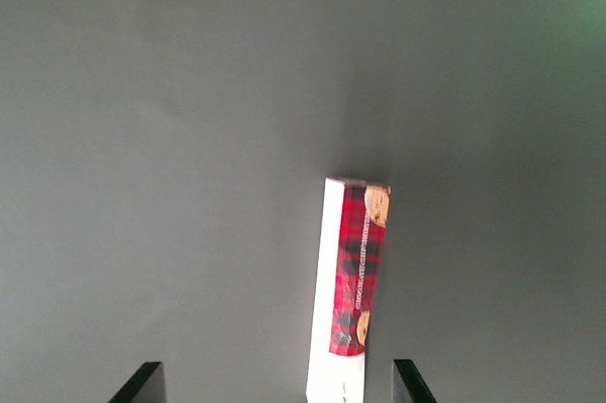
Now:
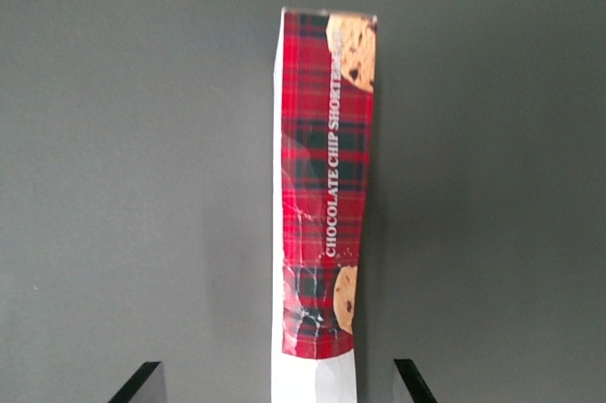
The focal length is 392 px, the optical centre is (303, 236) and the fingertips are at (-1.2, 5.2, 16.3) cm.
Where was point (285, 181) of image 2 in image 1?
[337, 269]
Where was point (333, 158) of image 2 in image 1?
[362, 259]
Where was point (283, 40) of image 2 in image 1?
[342, 199]
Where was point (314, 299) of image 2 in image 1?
[348, 328]
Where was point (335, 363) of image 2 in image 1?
[355, 359]
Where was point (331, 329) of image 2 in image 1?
[355, 343]
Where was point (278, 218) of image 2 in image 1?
[330, 284]
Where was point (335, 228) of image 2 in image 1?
[361, 293]
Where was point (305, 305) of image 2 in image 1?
[343, 330]
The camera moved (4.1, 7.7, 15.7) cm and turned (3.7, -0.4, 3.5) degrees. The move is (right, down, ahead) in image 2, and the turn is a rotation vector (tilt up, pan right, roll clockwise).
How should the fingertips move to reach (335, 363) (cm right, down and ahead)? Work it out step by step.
Match in image 1: (355, 359)
Lens distortion: small
With the camera's turn undone = (355, 359) rotated by (-3.7, 0.4, -3.5) degrees = (367, 384)
Parallax in x = 367 - 335 = 32 px
Pixels from centre = 367 - 303 = 64 px
Depth = (focal length · move right - pixels from centre · move ahead) / parallax = (392 · 4.1 - 64 · 15.7) / 32 = (1607.2 - 1004.8) / 32 = 602.4 / 32 = 18.8 cm
Right of the camera = (x - centre x) · depth / focal length = (335 - 303) · 18.8 / 392 = 1.5 cm
Down from the camera = (y - centre y) · depth / focal length = (363 - 236) · 18.8 / 392 = 6.1 cm
Offset = (right, down, depth) - fingertips = (1.5, 6.1, 18.8) - (-1.2, 5.2, 16.3) = (2.7, 0.9, 2.5) cm
Between the fingers? no
